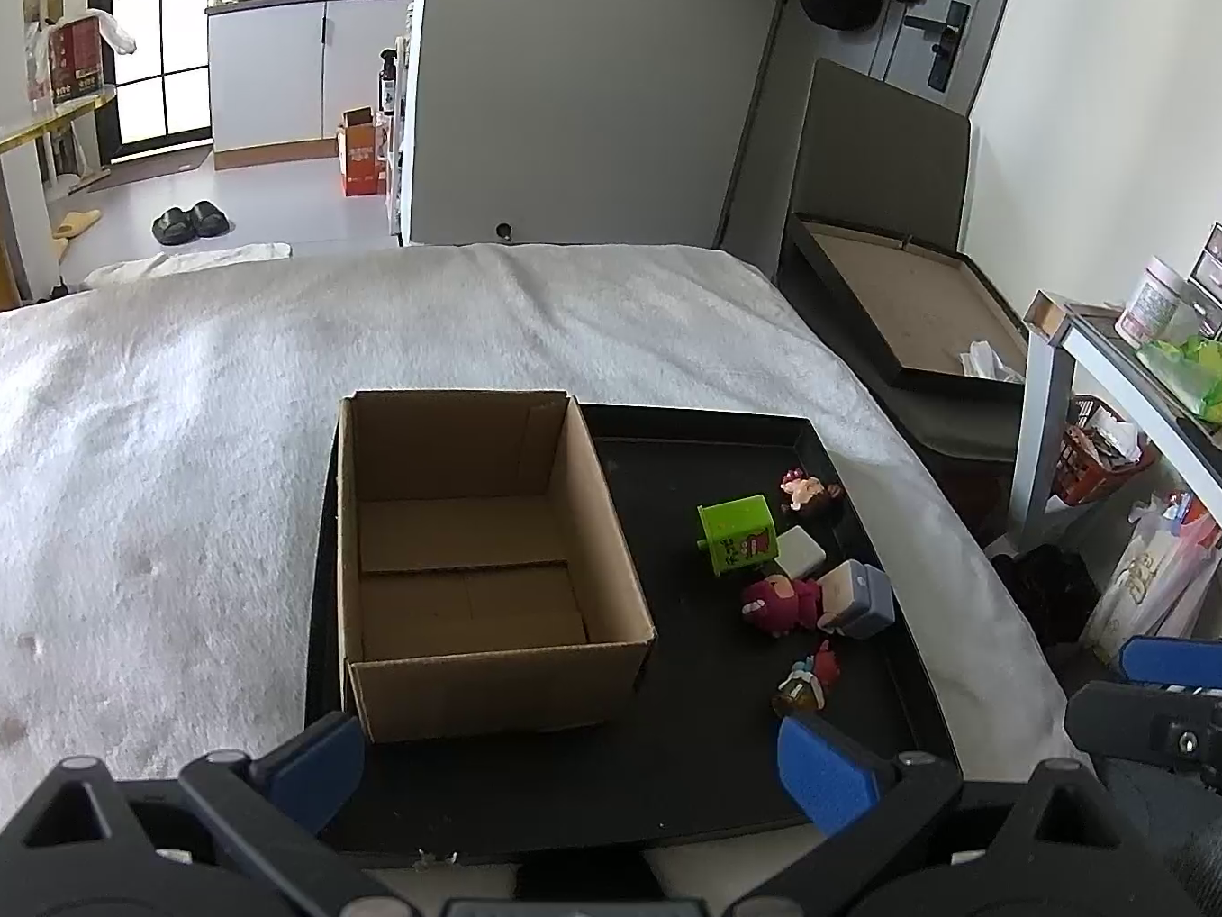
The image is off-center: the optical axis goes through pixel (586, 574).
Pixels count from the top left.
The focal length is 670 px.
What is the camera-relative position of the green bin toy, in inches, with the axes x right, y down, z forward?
(4.3, -0.5, 16.4)
